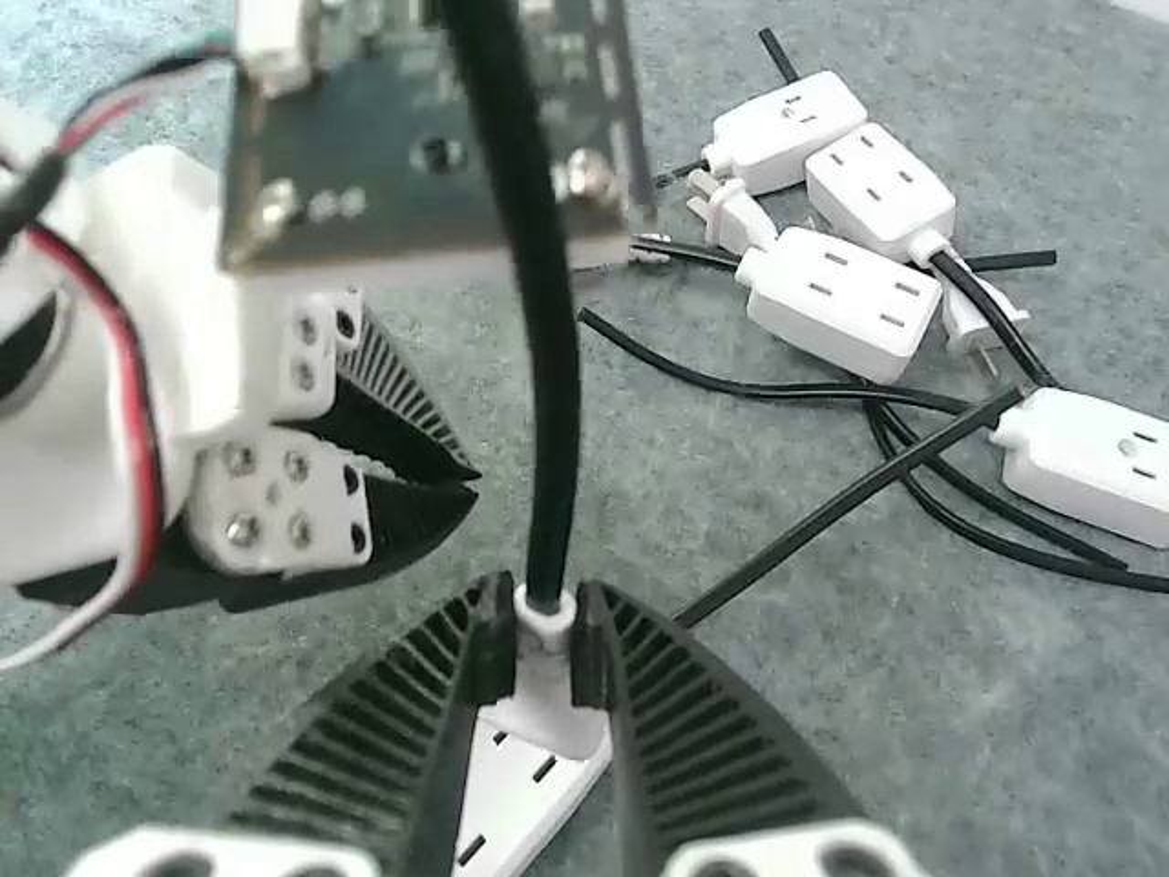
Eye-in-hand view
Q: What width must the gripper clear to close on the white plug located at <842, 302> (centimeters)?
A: Around 3.3 cm, I'd say.
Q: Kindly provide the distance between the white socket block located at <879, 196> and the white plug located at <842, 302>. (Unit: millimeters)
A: Straight line: 57 mm.
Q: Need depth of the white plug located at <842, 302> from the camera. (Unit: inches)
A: The white plug located at <842, 302> sits about 9.2 in away.
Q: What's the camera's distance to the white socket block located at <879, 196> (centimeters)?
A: I'd say 26.8 cm.
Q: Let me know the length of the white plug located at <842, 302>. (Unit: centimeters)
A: Best guess, 5.7 cm.
